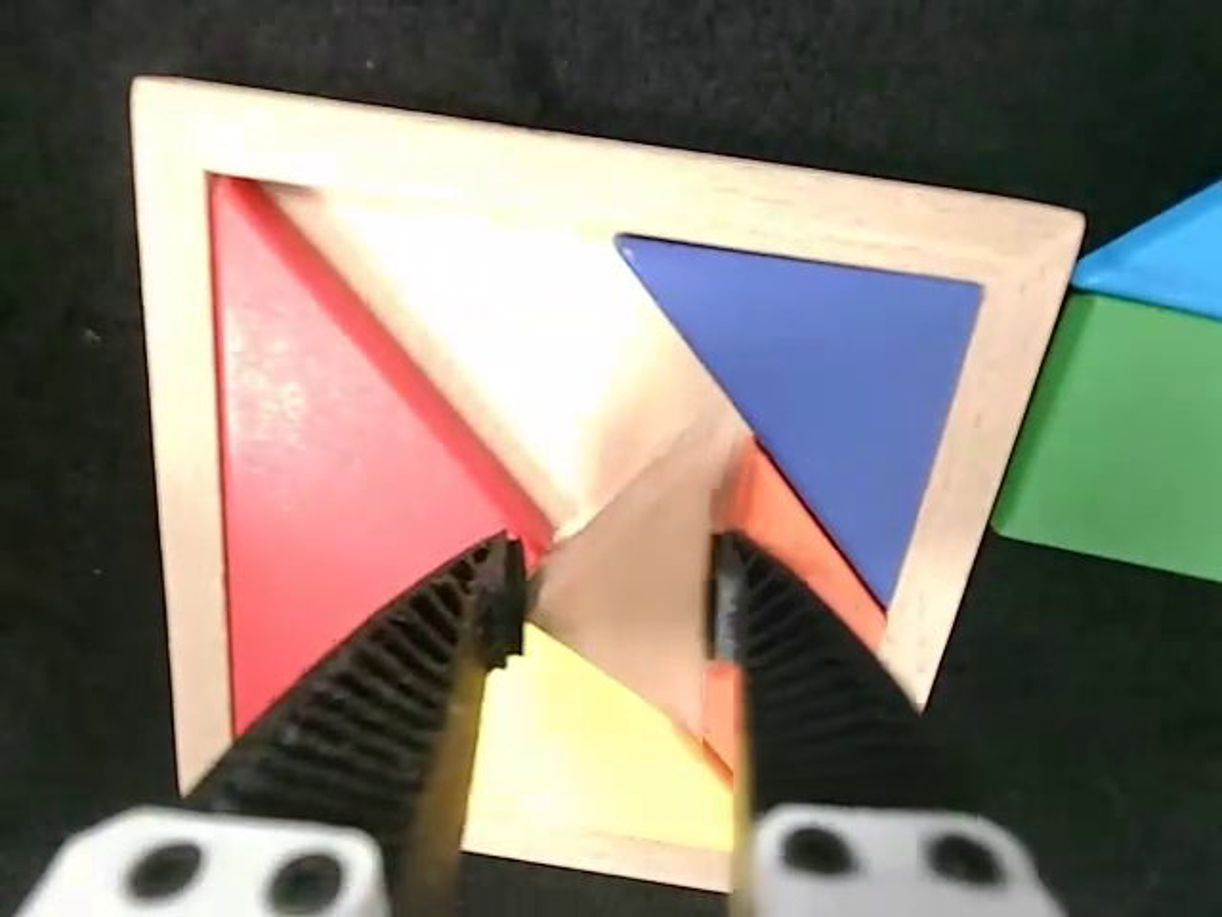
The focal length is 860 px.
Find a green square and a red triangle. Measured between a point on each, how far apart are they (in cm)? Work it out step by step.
Green square: pixel (1114, 476), depth ≈ 12.5 cm
Red triangle: pixel (358, 482), depth ≈ 13.6 cm
Offset across the image ≈ 11.1 cm
Depth offset = 13.6 - 12.5 = 1.1 cm
Total distance = sqrt(offset across the image^2 + depth offset^2) = sqrt(11.1^2 + 1.1^2) = 11.2 cm
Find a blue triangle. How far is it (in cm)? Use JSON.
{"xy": [837, 358], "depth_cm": 12.1}
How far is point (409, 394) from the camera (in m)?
0.13
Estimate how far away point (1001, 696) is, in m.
0.14
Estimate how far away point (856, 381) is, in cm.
12.2
